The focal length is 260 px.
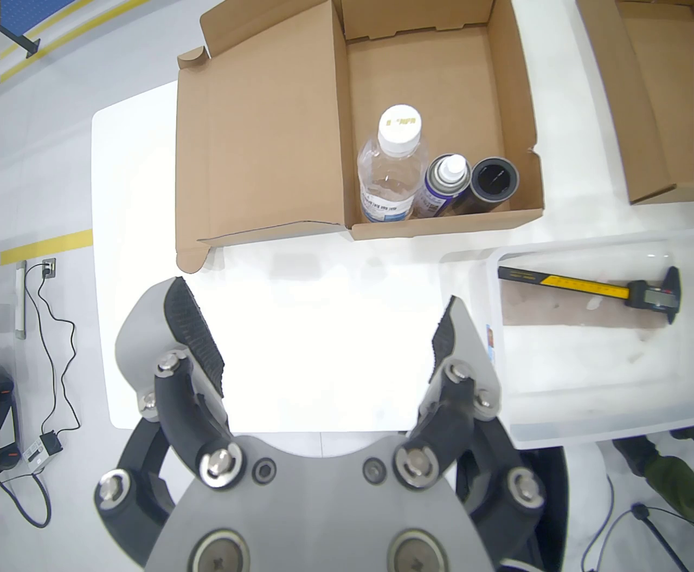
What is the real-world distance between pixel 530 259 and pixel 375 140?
0.263 meters

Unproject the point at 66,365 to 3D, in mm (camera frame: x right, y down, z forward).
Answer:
(-1473, 432, 1362)

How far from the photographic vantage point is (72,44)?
1.513 meters

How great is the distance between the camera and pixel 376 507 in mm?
54

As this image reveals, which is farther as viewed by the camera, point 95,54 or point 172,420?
point 95,54

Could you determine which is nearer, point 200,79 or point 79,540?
point 200,79

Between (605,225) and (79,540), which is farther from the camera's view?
(79,540)

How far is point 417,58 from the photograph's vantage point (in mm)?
352

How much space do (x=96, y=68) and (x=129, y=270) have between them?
200.2 cm

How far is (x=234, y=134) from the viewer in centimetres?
36.7

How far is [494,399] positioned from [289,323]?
0.322 m

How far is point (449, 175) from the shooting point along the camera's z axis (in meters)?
0.243

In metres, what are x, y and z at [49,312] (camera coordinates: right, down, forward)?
(-1.636, 0.138, 1.406)

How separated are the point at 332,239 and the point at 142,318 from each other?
12.20 inches

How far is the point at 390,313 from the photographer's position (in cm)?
36.0

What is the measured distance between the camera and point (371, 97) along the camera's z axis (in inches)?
14.31

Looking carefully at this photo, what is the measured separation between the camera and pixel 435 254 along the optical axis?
0.349 meters
